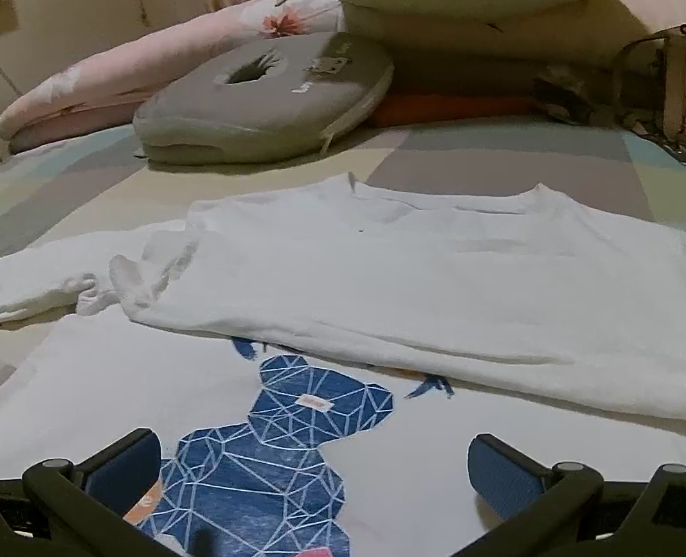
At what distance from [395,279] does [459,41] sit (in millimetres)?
472

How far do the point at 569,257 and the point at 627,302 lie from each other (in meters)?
0.053

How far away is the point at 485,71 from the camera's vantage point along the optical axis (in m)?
0.603

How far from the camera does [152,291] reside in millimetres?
299

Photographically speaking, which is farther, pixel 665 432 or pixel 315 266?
pixel 315 266

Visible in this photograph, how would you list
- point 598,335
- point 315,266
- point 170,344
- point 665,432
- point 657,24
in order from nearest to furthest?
point 665,432 → point 598,335 → point 170,344 → point 315,266 → point 657,24

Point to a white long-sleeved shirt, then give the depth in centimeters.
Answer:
(461, 282), 25.7 centimeters

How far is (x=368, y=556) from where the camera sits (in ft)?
0.457

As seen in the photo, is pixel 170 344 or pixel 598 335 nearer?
pixel 598 335

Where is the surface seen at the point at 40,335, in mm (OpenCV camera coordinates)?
(-222, 37, 301)

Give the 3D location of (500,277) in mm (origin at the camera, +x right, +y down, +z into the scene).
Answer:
(87, -1, 255)

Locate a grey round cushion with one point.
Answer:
(269,103)

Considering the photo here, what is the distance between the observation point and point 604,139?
443 mm

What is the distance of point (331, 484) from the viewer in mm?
166

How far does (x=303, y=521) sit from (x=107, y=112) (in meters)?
1.045

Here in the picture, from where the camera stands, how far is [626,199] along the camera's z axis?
1.082 ft

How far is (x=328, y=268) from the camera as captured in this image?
0.293 metres

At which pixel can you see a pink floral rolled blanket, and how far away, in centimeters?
[107, 69], 86.3 centimeters

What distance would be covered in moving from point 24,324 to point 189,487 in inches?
9.64

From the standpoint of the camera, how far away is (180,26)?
78.7 centimetres
